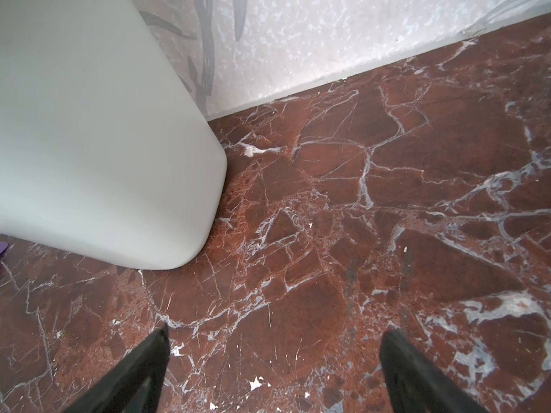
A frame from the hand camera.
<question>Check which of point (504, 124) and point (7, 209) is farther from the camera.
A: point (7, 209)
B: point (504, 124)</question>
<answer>B</answer>
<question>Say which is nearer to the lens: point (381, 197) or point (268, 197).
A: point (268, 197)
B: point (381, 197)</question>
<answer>B</answer>
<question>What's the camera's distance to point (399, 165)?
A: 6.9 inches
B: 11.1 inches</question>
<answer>B</answer>
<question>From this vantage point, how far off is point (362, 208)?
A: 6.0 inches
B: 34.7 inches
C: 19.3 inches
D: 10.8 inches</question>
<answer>D</answer>
